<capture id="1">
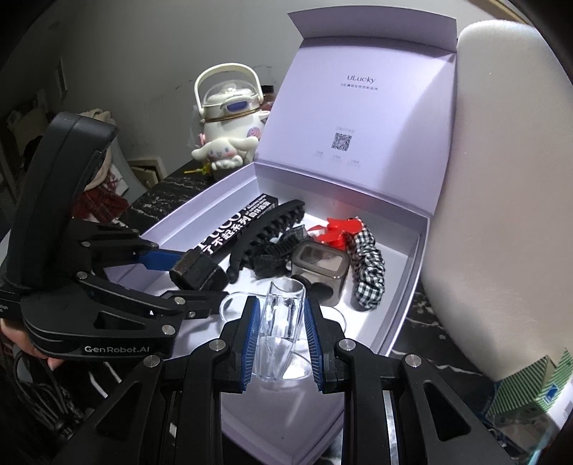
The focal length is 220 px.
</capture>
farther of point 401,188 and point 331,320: Point 401,188.
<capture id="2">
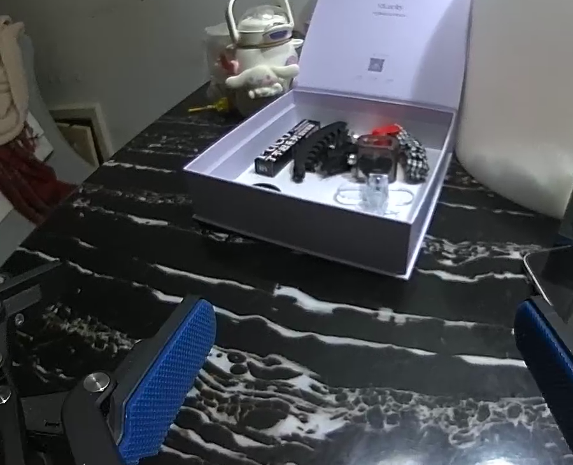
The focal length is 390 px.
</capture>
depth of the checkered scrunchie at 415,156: 388 millimeters.
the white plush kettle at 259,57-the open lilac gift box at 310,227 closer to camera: The open lilac gift box.
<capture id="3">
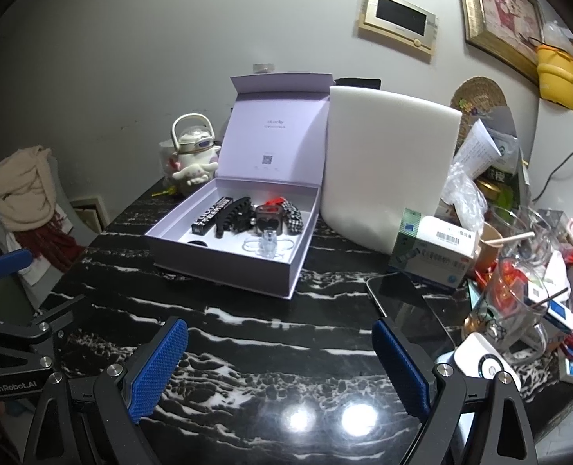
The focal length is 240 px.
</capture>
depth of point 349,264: 349 millimeters.
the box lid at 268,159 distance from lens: 462 millimeters.
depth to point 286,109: 468 millimeters.
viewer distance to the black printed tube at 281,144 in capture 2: 457 millimeters.
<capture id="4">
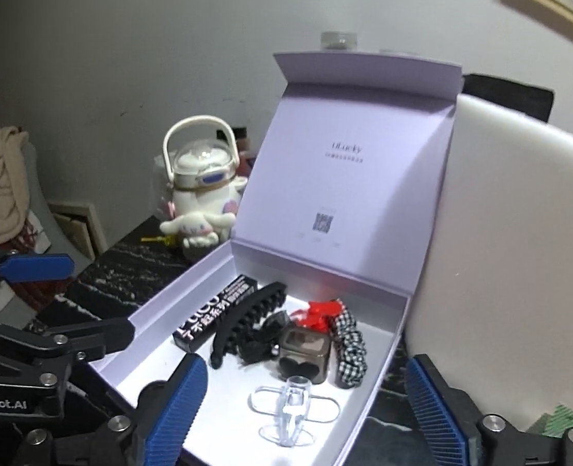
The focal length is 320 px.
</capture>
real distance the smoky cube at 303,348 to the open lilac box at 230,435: 99 millimeters.
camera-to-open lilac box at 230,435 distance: 222 millimeters.
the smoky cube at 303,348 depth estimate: 252 millimeters.
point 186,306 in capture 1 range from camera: 117 millimeters.
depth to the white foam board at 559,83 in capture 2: 268 millimeters.
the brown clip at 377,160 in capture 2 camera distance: 388 millimeters.
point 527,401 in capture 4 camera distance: 161 millimeters.
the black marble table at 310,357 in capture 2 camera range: 265 millimeters.
